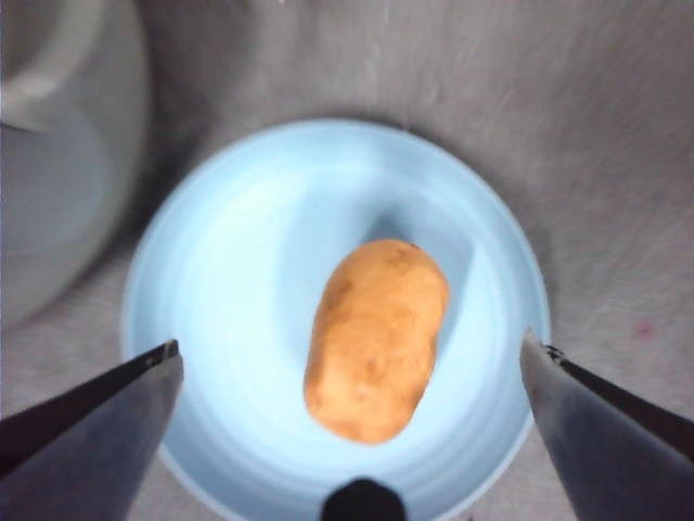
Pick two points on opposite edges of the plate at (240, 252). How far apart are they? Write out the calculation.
Real span ~ 20.1 cm
Edges: (123, 321), (547, 318)
Span in pixels = sqrt((547 - 123)**2 + (321 - 318)**2) = 424 px
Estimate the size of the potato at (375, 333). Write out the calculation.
Real span ~ 8.9 cm
Edges: (353, 440), (396, 240)
Span in pixels = sqrt((396 - 353)**2 + (440 - 240)**2) = 205 px
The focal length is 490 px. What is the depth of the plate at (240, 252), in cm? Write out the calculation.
Distance = focal length * real span / span in pixels = 490 * 20.1 / 424 = 23.2 cm
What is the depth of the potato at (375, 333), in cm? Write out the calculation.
Distance = focal length * real span / span in pixels = 490 * 8.9 / 205 = 21.3 cm
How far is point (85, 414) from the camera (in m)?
0.09
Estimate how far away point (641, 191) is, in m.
0.25
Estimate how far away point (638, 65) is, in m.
0.25
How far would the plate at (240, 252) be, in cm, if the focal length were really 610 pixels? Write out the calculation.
Distance = focal length * real span / span in pixels = 610 * 20.1 / 424 = 28.9 cm
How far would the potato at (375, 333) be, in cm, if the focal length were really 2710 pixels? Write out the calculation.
Distance = focal length * real span / span in pixels = 2710 * 8.9 / 205 = 117.7 cm
